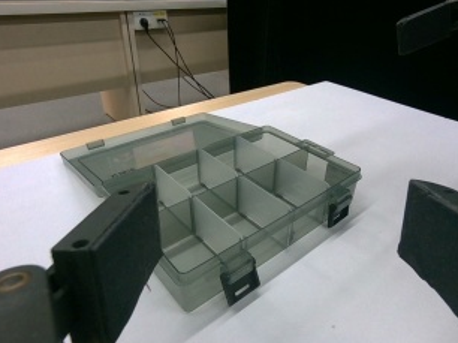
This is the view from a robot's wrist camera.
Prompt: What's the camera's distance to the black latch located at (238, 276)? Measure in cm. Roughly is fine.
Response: 21

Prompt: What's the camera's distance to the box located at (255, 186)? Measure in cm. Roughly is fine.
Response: 28

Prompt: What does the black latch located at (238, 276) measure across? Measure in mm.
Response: 25

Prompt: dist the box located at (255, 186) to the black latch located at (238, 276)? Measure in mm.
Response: 85

